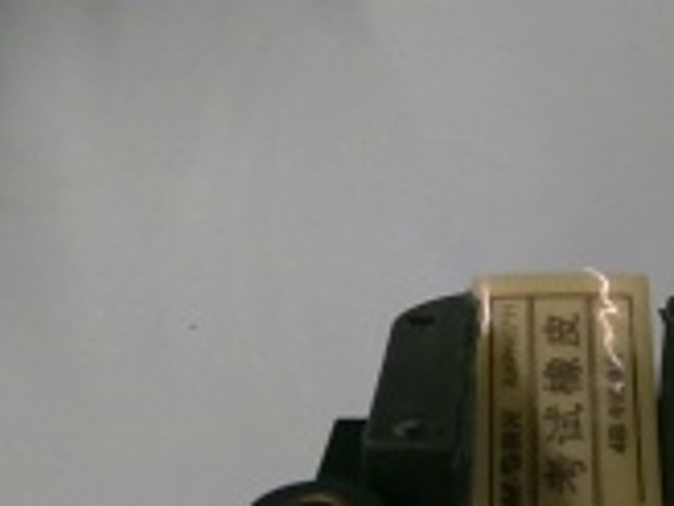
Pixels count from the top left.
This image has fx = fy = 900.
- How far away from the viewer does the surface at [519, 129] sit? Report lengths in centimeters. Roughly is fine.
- 20 centimeters from the camera.
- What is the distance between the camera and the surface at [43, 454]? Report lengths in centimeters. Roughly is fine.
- Approximately 18 centimeters.
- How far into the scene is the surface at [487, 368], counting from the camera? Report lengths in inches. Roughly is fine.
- 3 inches.
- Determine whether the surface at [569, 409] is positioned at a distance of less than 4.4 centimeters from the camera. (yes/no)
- no
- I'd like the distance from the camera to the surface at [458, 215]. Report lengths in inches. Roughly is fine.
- It's 7 inches away.
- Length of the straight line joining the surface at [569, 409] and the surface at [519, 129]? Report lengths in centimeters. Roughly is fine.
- It comes to 12 centimeters.
